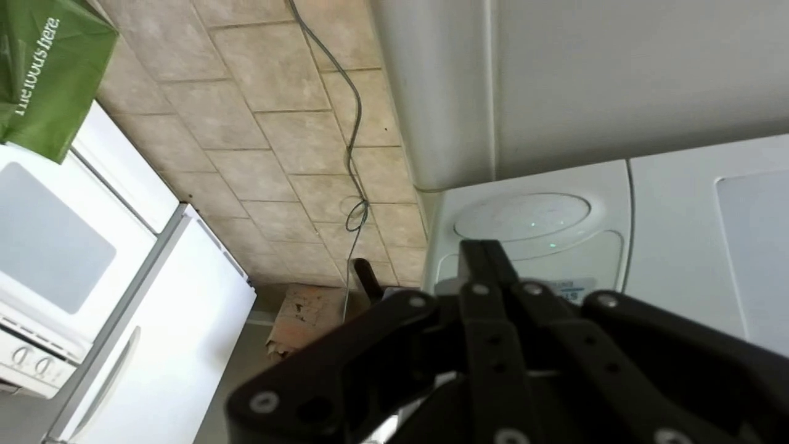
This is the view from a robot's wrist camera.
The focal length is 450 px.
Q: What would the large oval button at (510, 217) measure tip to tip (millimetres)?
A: about 63 mm
